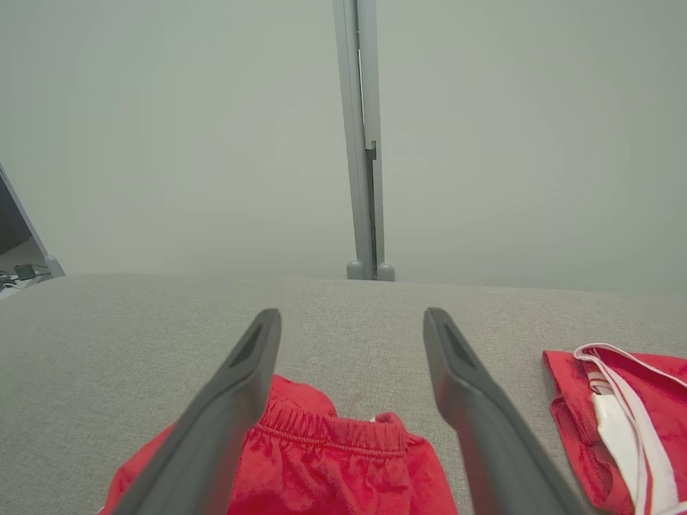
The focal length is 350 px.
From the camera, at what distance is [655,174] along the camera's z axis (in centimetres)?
58.8

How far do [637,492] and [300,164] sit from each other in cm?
71.2

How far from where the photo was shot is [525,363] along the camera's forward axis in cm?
30.7

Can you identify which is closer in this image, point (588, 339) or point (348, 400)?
point (348, 400)

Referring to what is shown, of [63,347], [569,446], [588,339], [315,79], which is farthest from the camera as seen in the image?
[315,79]

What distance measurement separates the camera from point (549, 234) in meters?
0.677

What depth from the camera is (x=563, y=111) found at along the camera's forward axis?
588 mm

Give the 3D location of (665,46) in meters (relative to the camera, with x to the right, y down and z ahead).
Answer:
(0.473, -0.311, 0.516)

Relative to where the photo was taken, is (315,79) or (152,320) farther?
(315,79)

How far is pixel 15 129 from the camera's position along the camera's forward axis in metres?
0.891

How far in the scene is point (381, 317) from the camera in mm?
394

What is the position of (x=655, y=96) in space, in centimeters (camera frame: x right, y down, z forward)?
(48.3, -25.0, 54.5)

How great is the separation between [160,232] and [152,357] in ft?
2.144

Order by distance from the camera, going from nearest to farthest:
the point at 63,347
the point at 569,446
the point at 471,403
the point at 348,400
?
the point at 471,403 → the point at 569,446 → the point at 348,400 → the point at 63,347

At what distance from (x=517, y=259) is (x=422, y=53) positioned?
423mm

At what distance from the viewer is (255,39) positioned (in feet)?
2.217

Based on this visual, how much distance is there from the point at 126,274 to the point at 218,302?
26.2 centimetres

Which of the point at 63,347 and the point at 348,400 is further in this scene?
the point at 63,347

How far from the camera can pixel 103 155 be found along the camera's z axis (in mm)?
864

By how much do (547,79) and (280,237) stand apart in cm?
59.7

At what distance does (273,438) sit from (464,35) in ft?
2.119

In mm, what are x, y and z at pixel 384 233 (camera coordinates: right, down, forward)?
(88, -51, 771)

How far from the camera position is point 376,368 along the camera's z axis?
0.315 meters
